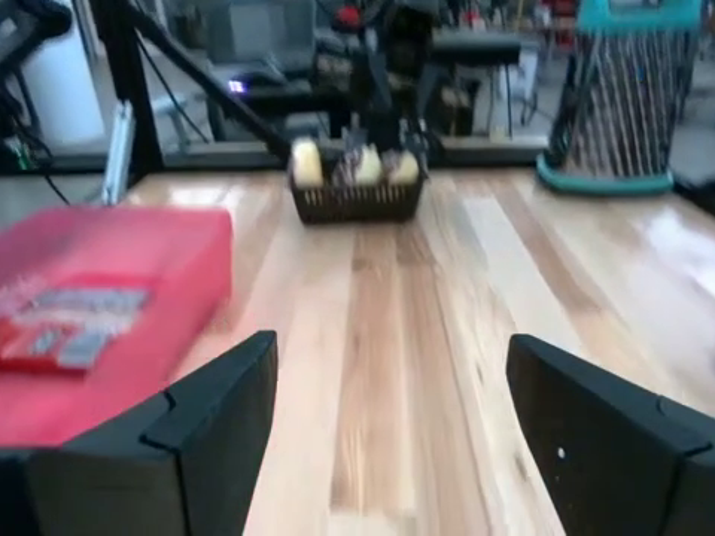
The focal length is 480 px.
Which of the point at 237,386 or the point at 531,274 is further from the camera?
the point at 531,274

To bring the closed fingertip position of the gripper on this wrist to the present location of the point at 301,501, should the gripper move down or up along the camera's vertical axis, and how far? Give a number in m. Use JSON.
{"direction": "down", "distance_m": 0.102}

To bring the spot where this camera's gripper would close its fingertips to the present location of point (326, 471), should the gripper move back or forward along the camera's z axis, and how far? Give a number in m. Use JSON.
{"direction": "forward", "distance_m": 0.156}

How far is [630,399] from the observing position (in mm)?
74

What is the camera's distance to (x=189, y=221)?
425mm

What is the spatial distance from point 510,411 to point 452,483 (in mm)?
67

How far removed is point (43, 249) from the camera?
0.44 metres

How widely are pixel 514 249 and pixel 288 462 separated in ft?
1.07

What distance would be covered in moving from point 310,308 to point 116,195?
401 mm

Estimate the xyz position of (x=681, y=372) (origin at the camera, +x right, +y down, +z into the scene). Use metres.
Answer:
(0.219, 0.071, 0.327)

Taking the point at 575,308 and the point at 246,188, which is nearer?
the point at 575,308

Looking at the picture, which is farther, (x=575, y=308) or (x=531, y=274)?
(x=531, y=274)

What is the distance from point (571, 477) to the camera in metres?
0.08

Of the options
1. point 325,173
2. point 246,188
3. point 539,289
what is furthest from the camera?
point 246,188

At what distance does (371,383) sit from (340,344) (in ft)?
0.16

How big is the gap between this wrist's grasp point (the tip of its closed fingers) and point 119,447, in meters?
0.06

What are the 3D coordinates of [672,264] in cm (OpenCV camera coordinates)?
(29.8, -0.4, 45.9)

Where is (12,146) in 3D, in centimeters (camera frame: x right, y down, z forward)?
(-52.8, -18.6, 72.6)

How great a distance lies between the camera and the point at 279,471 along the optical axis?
0.872 feet

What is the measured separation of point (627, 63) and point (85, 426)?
624 millimetres

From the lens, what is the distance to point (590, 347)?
13.90 inches

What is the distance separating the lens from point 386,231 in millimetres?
539

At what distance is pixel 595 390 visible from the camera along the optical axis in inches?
3.01

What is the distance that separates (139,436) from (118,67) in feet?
2.42

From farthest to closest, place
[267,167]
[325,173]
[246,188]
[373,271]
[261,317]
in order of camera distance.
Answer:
[267,167]
[246,188]
[325,173]
[373,271]
[261,317]

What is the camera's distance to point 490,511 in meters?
0.24

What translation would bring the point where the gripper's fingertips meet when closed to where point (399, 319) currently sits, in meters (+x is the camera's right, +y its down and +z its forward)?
(0.025, 0.022, 0.281)
